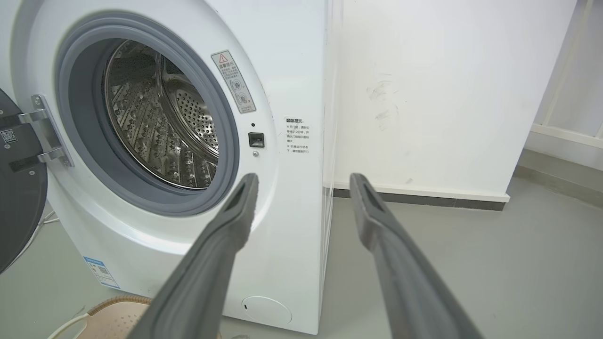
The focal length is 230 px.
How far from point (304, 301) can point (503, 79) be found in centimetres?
86.2

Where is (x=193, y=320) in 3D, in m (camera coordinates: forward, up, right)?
(0.054, -0.037, -0.025)

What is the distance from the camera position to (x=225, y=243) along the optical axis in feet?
0.25

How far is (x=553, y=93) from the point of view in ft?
3.43

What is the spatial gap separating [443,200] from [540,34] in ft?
2.01

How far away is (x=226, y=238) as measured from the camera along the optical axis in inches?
3.01

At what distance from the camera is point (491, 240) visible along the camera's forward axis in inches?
30.47

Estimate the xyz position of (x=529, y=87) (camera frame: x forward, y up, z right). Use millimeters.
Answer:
(684, 249, 715)

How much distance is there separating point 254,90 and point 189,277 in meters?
0.28

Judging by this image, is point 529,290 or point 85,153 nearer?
point 85,153

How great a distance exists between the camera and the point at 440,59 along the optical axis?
2.350 feet

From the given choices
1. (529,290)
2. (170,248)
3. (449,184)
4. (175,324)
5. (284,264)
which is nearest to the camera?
(175,324)

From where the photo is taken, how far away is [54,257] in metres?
0.76

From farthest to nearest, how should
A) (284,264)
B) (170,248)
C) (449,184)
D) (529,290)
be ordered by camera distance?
(449,184), (529,290), (170,248), (284,264)

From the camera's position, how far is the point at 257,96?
12.14 inches

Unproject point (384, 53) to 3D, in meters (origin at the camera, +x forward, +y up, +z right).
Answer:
(0.750, 0.373, 0.277)

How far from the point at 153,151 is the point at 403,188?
2.980 feet

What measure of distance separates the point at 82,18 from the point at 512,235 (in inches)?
49.26

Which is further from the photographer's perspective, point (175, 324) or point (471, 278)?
point (471, 278)

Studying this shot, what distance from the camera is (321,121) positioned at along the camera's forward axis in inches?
11.36

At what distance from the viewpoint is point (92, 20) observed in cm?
30.6

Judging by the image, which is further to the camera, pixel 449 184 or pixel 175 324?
pixel 449 184

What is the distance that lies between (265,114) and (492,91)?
795 mm
